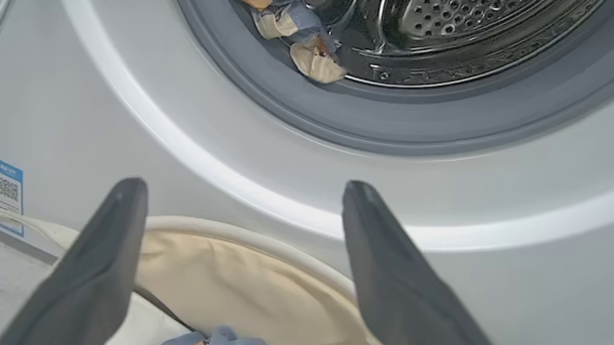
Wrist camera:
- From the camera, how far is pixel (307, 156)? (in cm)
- about 39.7 cm
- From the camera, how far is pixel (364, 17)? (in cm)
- about 40.4 cm
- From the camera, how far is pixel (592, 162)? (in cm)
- about 35.1 cm
